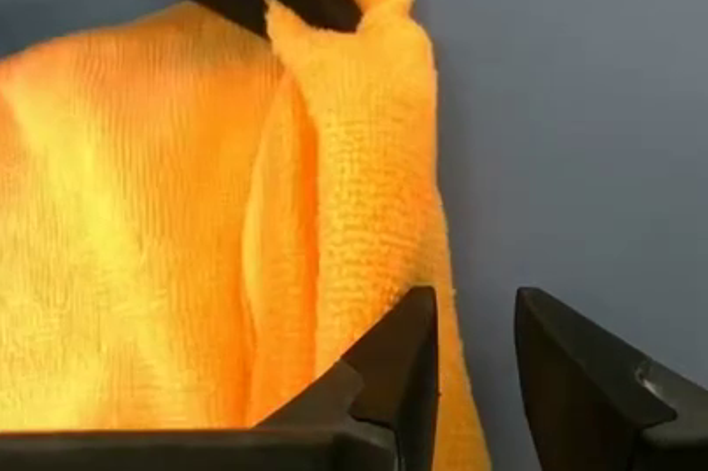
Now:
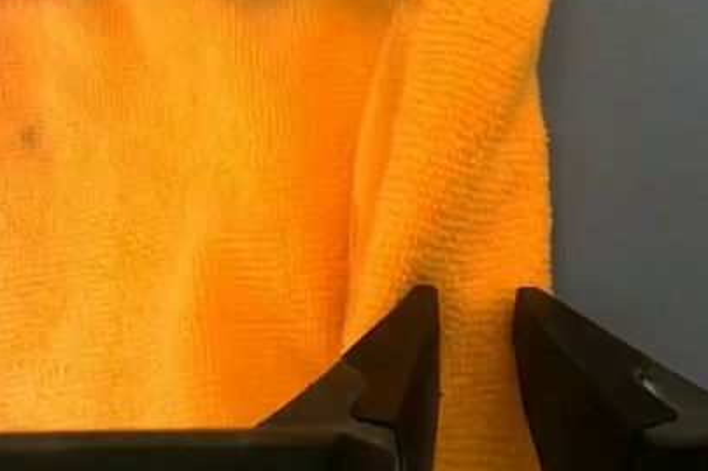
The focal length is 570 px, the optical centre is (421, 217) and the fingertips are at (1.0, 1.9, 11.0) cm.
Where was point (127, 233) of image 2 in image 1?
[5, 337]
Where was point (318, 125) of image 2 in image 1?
[197, 216]
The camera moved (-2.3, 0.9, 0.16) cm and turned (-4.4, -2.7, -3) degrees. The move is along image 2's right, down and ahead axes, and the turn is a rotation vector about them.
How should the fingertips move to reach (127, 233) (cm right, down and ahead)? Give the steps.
Match in image 1: (5, 337)
Lens distortion: small
Without the rotation = (5, 337) rotated by (4.4, 2.7, 3) degrees = (45, 269)
Disparity in x = 45 - 127 = -82 px
Pixels from centre = 45 - 421 = -376 px
Depth = (focal length * move right - pixels from centre * move ahead) / disparity = (570 * (-2.3) - (-376) * 0.16) / (-82) = (-1311 - (-60.16)) / (-82) = -1250.84 / (-82) = 15.3 cm
Right of the camera = (x - centre x) * depth / focal length = (127 - 421) * 15.3 / 570 = -7.9 cm
Down from the camera = (y - centre y) * depth / focal length = (233 - 217) * 15.3 / 570 = 0.4 cm
From the fingertips = (right, down, depth) - fingertips = (-7.9, 0.4, 15.3) - (1.0, 1.9, 11.0) = (-8.9, -1.5, 4.3) cm
Between the fingers? no
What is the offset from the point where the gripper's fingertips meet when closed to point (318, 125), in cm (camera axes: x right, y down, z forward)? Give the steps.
Match in image 1: (197, 216)
Lens distortion: small
Without the rotation = (197, 216) rotated by (4.4, 2.7, 3) degrees = (228, 162)
Disparity in x = 228 - 318 = -90 px
Pixels from centre = 228 - 421 = -193 px
Depth = (focal length * move right - pixels from centre * move ahead) / disparity = (570 * (-2.3) - (-193) * 0.16) / (-90) = (-1311 - (-30.88)) / (-90) = -1280.12 / (-90) = 14.2 cm
Right of the camera = (x - centre x) * depth / focal length = (318 - 421) * 14.2 / 570 = -2.6 cm
Down from the camera = (y - centre y) * depth / focal length = (125 - 217) * 14.2 / 570 = -2.3 cm
From the fingertips = (right, down, depth) - fingertips = (-2.6, -2.3, 14.2) - (1.0, 1.9, 11.0) = (-3.6, -4.2, 3.2) cm
Between the fingers? no
